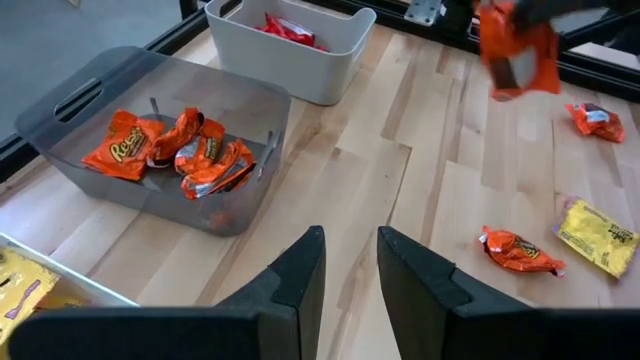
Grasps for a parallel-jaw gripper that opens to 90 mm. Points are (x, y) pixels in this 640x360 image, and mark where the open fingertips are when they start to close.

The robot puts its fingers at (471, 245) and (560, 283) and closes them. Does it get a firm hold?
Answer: Yes

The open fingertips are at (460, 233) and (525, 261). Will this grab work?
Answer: No

